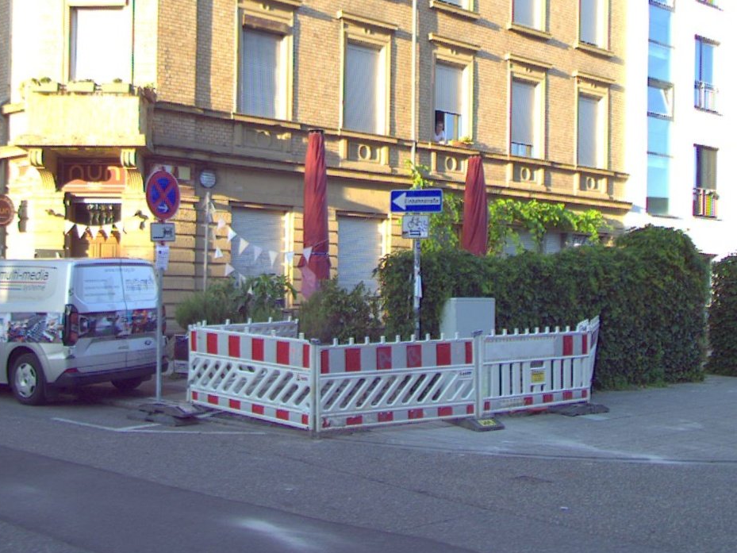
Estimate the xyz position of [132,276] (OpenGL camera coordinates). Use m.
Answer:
(-3.24, 0.00, -10.41)

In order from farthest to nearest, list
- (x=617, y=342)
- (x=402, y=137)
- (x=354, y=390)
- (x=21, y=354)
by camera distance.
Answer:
(x=402, y=137) > (x=617, y=342) > (x=21, y=354) > (x=354, y=390)

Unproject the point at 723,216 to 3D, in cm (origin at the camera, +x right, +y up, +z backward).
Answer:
(1226, 200, -2945)

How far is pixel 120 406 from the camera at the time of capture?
9394 mm

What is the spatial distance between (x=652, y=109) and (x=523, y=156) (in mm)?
6734

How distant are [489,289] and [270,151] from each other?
7.60 m

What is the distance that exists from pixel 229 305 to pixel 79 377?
128 inches

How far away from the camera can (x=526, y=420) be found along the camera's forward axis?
9.80m

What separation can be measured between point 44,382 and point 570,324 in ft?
22.8

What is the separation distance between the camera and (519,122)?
2313 cm

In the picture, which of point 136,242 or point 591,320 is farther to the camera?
point 136,242

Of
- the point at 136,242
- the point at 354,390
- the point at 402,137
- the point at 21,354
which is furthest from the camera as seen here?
the point at 402,137

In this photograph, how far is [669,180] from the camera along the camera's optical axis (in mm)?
27516

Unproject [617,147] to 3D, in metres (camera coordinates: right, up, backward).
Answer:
(7.67, 3.86, -25.79)

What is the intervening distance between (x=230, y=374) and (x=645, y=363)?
7927mm

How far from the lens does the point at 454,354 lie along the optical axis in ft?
31.0

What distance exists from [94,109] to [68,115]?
0.53m

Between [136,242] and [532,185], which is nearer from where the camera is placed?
[136,242]

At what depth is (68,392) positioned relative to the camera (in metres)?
10.7

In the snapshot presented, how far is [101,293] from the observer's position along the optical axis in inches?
395

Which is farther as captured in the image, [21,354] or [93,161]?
[93,161]

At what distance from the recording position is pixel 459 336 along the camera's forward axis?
9.49 metres

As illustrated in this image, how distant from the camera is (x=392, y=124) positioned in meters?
19.8
